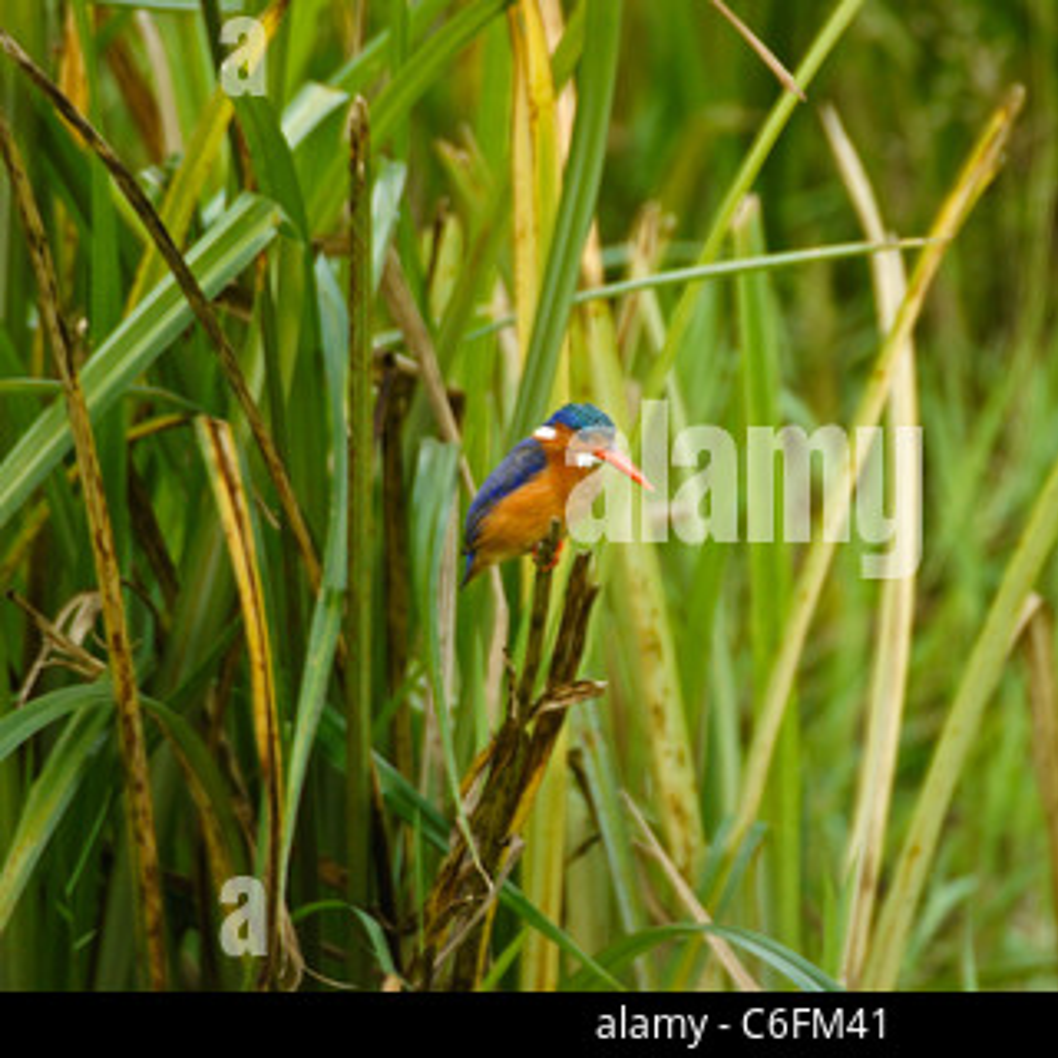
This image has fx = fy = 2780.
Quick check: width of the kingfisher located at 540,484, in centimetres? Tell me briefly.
The width across the kingfisher located at 540,484 works out to 4.0 cm.
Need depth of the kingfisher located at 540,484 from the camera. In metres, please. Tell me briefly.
In camera coordinates, the kingfisher located at 540,484 has a depth of 1.226 m.
